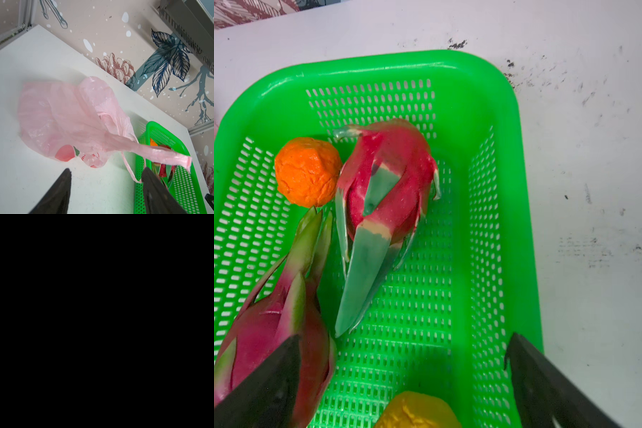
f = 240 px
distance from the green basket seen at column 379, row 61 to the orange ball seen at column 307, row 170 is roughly 4.7 in
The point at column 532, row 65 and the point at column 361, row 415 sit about 16.4 in from each other.
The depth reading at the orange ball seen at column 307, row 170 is 8.8 in.
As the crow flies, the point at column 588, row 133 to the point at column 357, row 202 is 10.5 in.
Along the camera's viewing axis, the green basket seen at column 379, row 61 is 8.6 in out.
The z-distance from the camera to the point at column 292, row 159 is 8.7 in.
